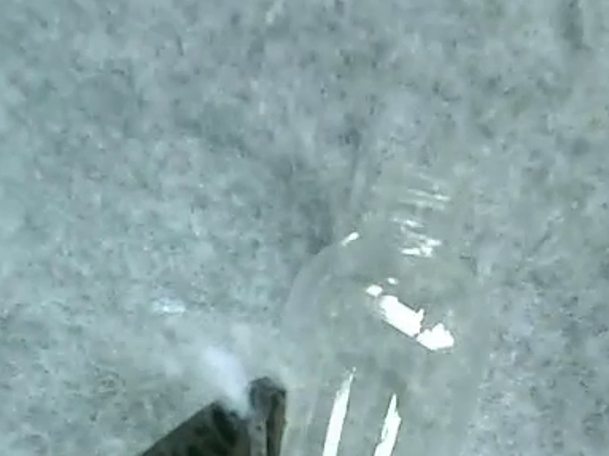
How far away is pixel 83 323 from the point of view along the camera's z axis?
16.7 centimetres

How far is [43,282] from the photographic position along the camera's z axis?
0.17 metres

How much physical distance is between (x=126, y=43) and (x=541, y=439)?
0.13 metres

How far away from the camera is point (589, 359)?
6.64 inches

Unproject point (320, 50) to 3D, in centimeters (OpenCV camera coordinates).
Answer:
(0.3, -3.8, 15.5)

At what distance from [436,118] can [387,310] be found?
0.04 metres

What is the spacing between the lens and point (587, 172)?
16.0 cm

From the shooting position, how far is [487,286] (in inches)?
6.49

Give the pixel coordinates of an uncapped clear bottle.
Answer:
[379, 363]

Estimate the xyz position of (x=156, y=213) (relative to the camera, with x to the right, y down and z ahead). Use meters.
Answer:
(-0.033, -0.003, 0.162)

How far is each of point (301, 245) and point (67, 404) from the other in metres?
0.07

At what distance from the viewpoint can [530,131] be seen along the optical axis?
0.16m

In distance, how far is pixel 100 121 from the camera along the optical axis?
158 mm

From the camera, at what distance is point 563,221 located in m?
0.16

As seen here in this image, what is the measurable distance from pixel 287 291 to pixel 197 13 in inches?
2.48
